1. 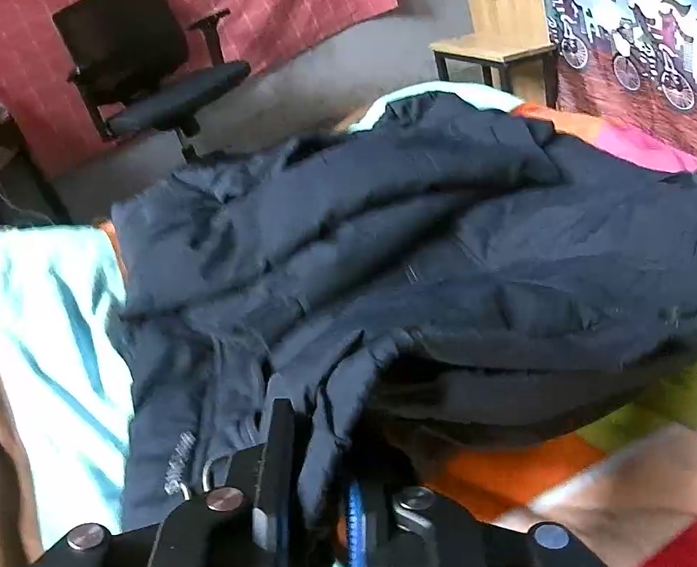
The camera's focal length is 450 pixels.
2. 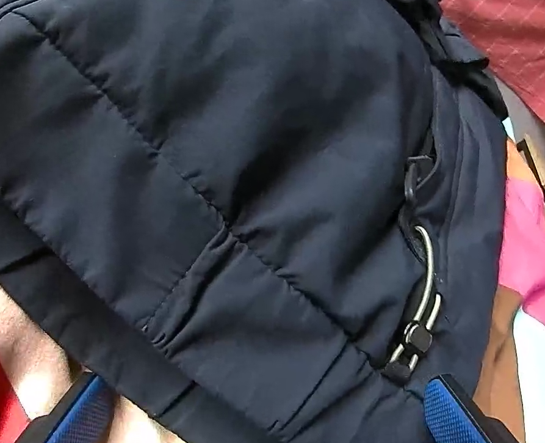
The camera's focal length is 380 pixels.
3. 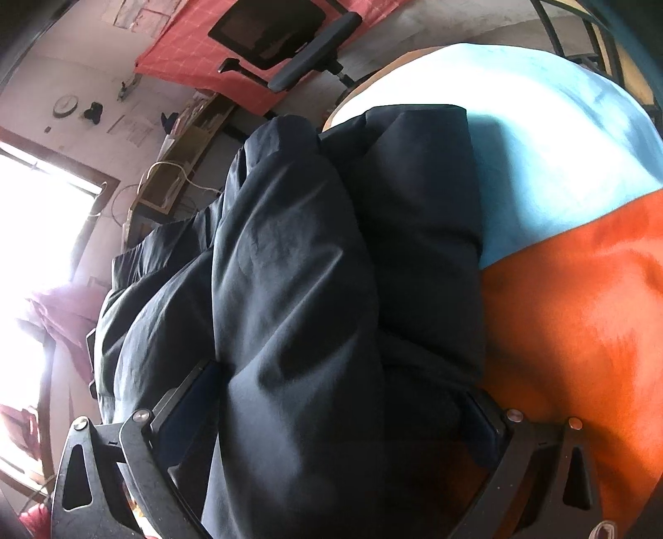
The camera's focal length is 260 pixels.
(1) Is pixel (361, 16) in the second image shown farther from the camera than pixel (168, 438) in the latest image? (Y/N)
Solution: Y
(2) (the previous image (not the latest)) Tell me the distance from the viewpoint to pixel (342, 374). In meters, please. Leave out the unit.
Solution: 0.109
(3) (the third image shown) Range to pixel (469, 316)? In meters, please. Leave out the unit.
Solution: 0.083
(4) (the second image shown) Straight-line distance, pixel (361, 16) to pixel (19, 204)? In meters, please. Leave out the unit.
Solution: 0.155
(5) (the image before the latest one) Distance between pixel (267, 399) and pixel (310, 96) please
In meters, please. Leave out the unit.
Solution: 0.095
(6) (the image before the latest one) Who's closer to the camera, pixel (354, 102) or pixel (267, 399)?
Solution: pixel (267, 399)
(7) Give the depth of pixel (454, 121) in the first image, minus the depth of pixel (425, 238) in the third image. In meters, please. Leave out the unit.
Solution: 0.435
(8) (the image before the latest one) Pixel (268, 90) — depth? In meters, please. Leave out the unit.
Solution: 0.110
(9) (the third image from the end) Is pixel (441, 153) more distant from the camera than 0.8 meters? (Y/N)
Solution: N
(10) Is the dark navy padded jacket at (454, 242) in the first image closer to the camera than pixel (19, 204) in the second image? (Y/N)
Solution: N
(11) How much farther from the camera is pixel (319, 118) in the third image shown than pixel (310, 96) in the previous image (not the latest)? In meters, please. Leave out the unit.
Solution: 1.310
